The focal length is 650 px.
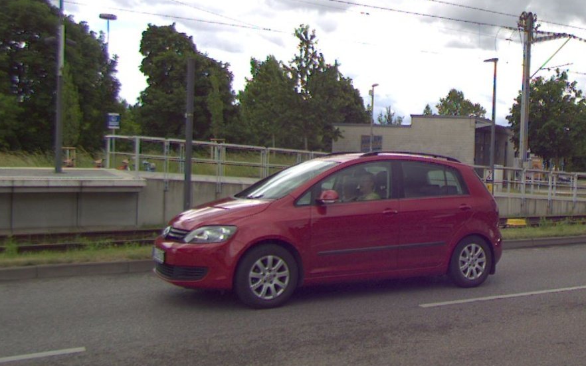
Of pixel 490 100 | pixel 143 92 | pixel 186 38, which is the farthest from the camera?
pixel 186 38

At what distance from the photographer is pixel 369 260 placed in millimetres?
7143

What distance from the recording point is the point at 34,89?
123 ft

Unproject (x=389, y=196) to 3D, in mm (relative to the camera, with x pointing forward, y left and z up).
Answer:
(7178, -1061, -152)

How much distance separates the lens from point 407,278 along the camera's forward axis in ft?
26.2

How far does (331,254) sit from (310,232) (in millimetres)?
346

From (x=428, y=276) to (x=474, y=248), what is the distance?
68 cm

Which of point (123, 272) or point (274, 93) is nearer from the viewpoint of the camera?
point (123, 272)

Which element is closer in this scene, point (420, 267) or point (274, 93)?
point (420, 267)

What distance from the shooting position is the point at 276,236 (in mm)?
6905

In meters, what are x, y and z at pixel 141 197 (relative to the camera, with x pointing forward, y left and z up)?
(15.81, 3.32, -0.31)

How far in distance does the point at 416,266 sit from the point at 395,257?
31cm

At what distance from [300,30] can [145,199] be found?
67.4 feet

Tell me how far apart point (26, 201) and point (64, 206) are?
0.72 metres

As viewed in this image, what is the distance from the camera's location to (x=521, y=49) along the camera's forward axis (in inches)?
1183

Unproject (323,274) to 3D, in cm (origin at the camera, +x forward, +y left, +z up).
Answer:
(690, -33, -91)

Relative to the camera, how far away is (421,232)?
7411 mm

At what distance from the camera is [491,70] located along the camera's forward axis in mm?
19301

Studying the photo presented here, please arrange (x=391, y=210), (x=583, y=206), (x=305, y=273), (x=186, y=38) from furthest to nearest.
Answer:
(x=186, y=38), (x=583, y=206), (x=391, y=210), (x=305, y=273)

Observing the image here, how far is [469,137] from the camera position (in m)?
35.2

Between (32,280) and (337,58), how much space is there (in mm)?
28850

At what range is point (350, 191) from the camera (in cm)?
714

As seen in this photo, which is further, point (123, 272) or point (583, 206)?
point (583, 206)
